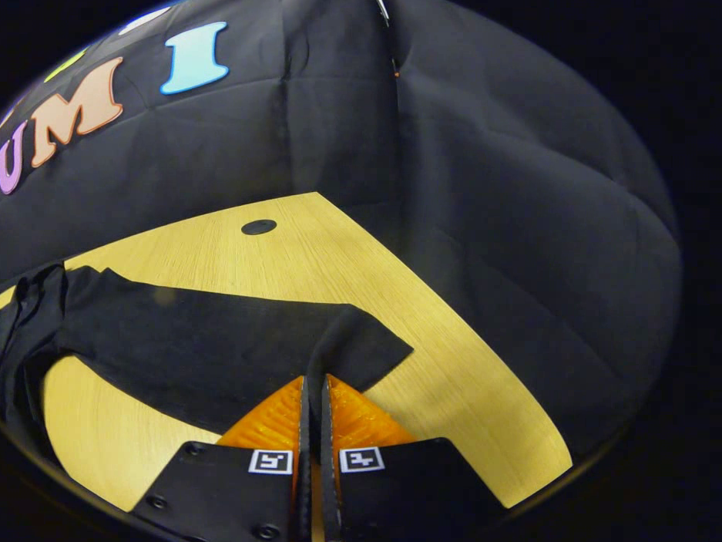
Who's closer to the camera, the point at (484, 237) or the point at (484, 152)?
point at (484, 152)

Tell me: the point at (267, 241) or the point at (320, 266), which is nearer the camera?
point at (320, 266)

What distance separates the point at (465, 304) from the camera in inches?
25.1

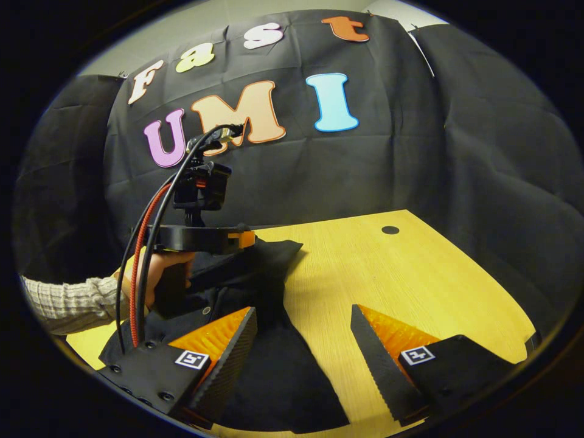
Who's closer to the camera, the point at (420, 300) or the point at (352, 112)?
point at (420, 300)

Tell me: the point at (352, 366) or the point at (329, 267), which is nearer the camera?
point at (352, 366)

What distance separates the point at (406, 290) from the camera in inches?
11.5

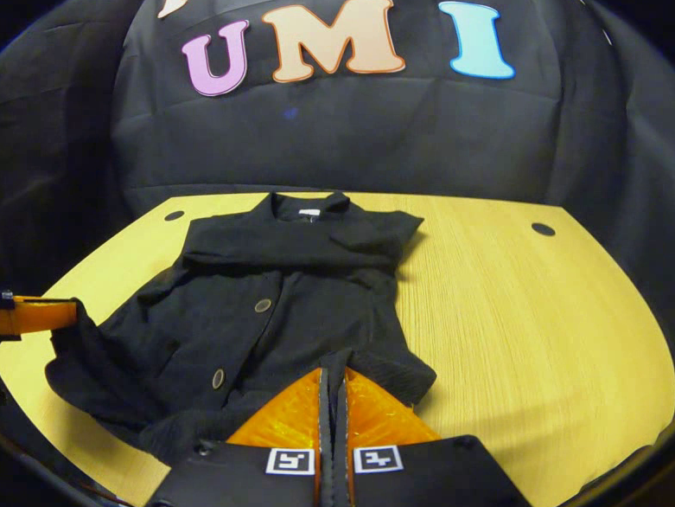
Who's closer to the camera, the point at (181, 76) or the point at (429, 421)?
point at (429, 421)

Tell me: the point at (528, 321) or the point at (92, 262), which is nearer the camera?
point at (528, 321)

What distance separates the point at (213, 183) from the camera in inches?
34.3

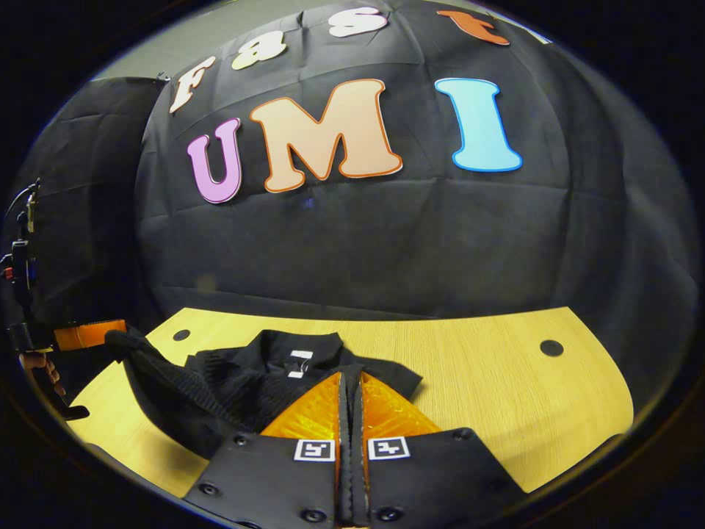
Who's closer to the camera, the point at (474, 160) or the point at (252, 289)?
point at (474, 160)

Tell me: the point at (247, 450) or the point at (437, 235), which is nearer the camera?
point at (247, 450)

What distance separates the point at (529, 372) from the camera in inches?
10.5

